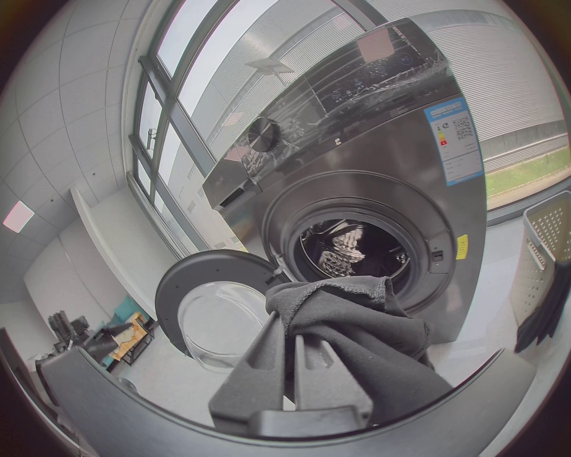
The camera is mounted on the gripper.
* **range to the spot at 160,170:** 193 cm
* **range to the spot at 211,154:** 123 cm
* **range to the spot at 377,109:** 15 cm
* **range to the spot at 221,273:** 38 cm
* **range to the spot at 158,165:** 186 cm
* **range to the spot at 172,148:** 146 cm
* **measured depth of the spot at 324,105:** 17 cm
* **d(the spot at 211,154, the spot at 160,170):** 149 cm
